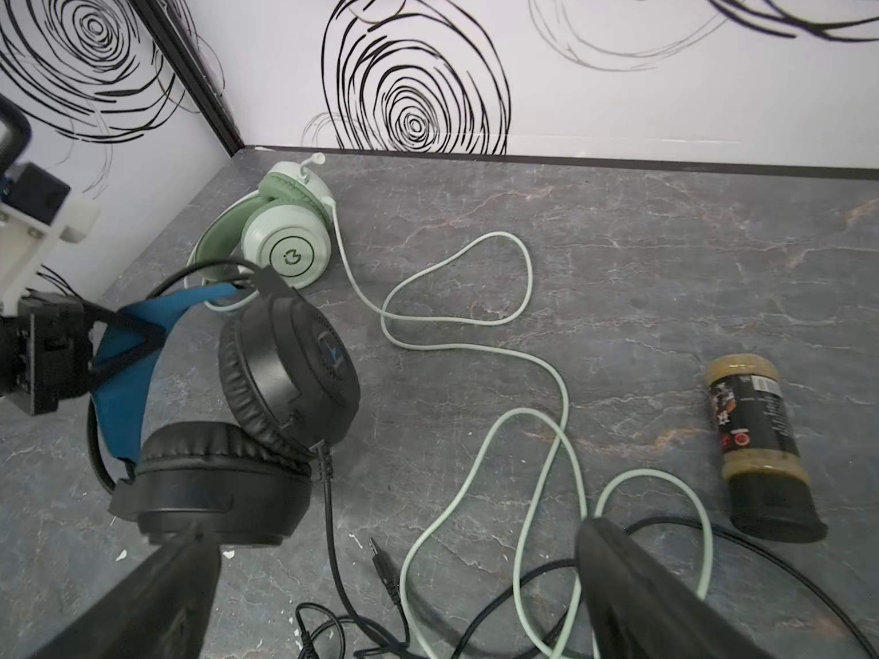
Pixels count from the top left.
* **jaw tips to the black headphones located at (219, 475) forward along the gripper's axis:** 80 mm.
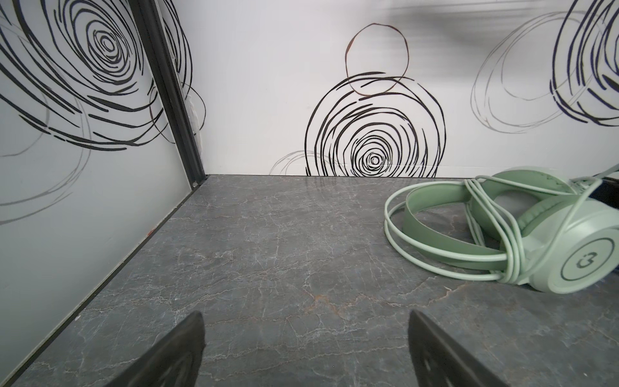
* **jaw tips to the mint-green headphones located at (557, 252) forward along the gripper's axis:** 98 mm.
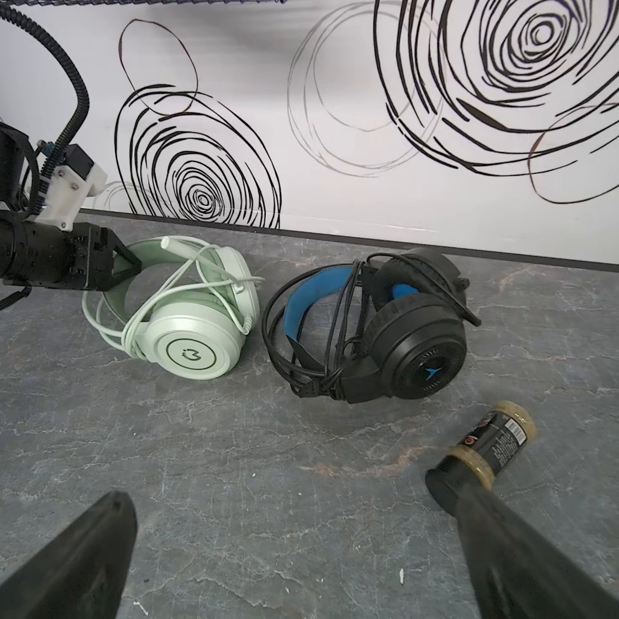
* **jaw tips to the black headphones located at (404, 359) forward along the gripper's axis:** 192 mm.
